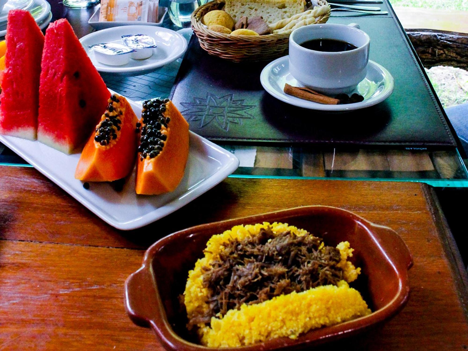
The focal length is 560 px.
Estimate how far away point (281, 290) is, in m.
0.414
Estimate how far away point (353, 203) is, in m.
0.522
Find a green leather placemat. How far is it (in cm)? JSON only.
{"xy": [276, 121], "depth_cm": 62.9}
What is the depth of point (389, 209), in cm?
51.6
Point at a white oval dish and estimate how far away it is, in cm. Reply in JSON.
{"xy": [366, 88], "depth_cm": 67.1}
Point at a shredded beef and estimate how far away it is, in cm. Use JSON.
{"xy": [267, 271], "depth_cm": 42.6}
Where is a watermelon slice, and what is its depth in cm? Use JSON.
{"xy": [68, 91], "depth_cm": 57.6}
